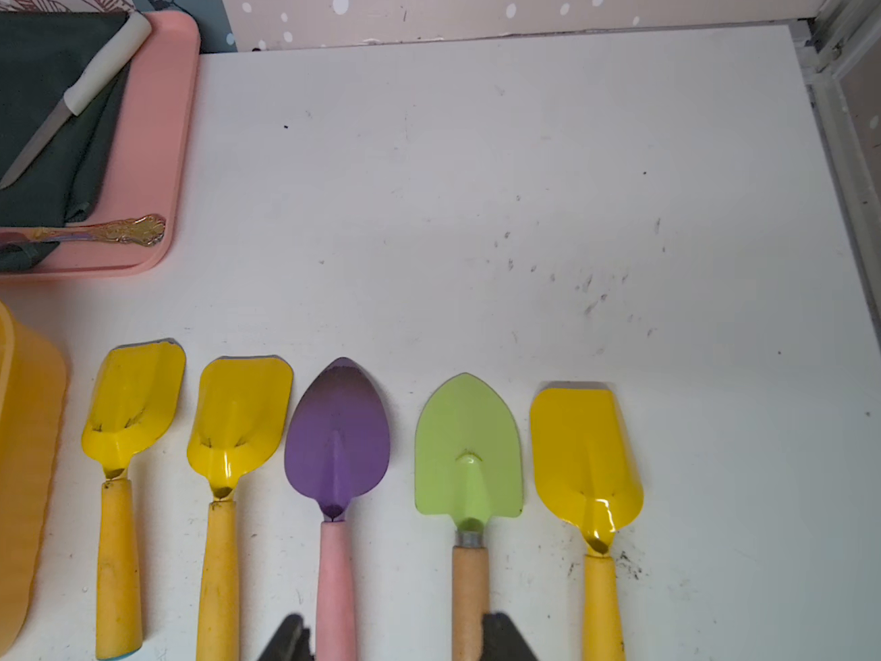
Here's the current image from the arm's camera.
Operator: Turning the photo 90 degrees so its right edge becomes the bottom, would the light green spade be below or above the gripper?
Robot: below
Operator: In the camera image, if the gripper moves a little to the right, is it moving toward or away from the light green spade?
Robot: toward
